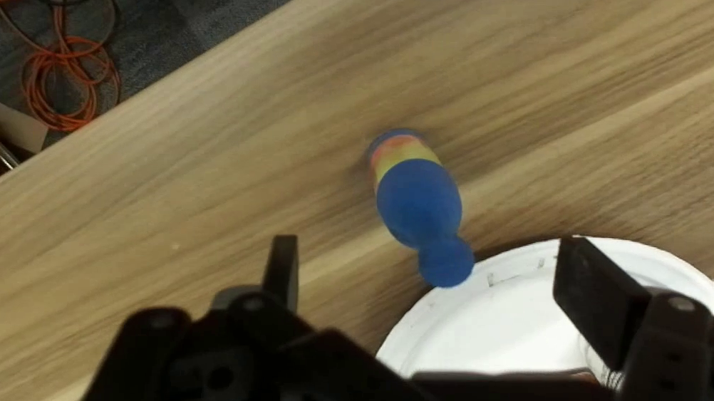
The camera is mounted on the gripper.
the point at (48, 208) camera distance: 26.1cm.
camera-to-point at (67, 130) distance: 135.6cm.
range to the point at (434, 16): 23.9cm.
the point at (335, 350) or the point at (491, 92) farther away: The point at (491, 92).
